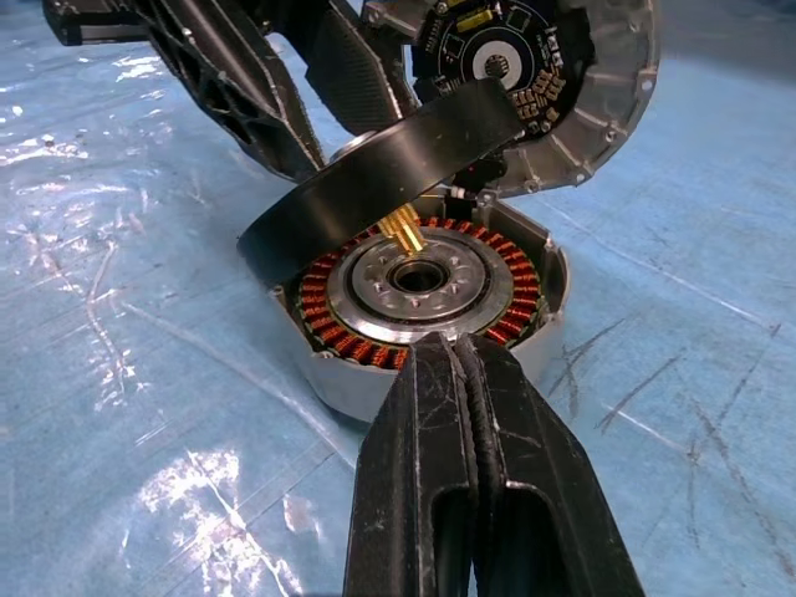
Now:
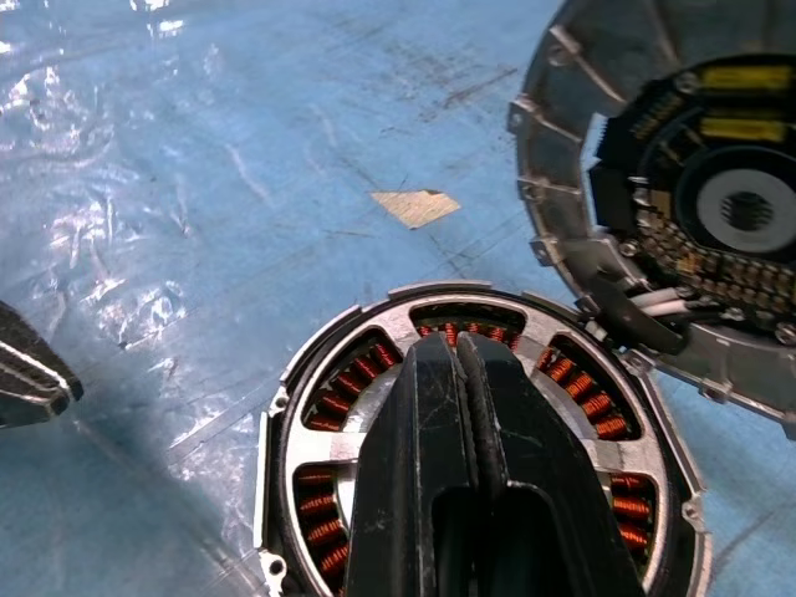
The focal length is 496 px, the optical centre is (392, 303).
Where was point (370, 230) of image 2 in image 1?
hidden
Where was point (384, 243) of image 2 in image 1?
hidden
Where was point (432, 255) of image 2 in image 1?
hidden
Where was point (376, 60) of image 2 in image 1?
hidden
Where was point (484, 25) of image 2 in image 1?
hidden
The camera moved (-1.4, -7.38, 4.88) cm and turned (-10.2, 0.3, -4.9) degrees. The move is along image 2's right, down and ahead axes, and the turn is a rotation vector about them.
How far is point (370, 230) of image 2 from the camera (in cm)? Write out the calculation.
In image 1: hidden, so can't triangulate
Depth by eye ≈ 19.3 cm
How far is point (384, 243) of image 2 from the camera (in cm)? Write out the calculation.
In image 1: hidden, so can't triangulate
Depth by eye ≈ 18.9 cm
